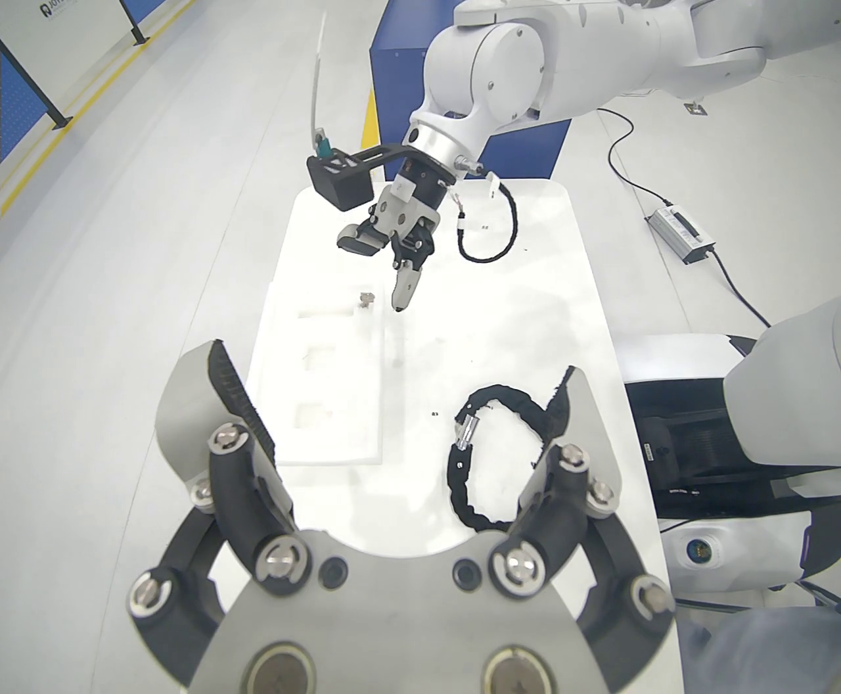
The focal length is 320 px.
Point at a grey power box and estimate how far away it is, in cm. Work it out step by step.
Location: (687, 239)
Endpoints: (658, 209), (704, 258)
Span in the image = sqrt((704 - 658)^2 + (258 - 209)^2) = 67 px
Real span: about 28.7 cm
Distance from the camera = focal length * real span / span in the image = 320 * 28.7 / 67 = 137.1 cm
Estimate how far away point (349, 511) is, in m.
0.415
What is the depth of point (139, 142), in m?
1.935
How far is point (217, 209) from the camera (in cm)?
157.8
